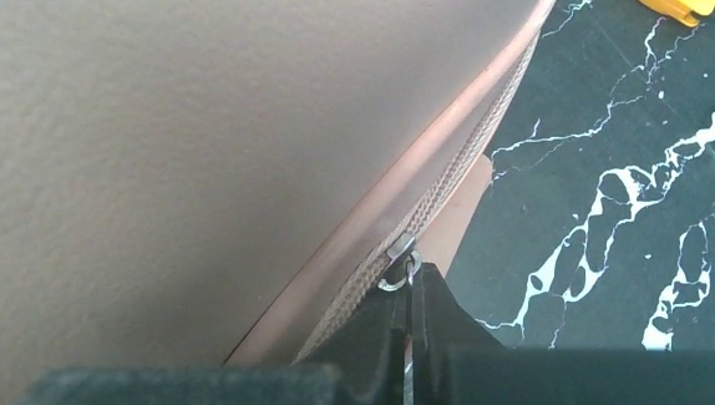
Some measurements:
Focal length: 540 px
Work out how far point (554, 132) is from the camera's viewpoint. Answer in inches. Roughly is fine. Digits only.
10
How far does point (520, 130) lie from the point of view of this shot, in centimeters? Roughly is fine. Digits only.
25
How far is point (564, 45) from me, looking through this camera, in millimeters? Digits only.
266
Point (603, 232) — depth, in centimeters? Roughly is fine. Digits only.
24
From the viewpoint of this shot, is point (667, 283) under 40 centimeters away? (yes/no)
Yes.
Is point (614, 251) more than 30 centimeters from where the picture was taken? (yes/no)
No.
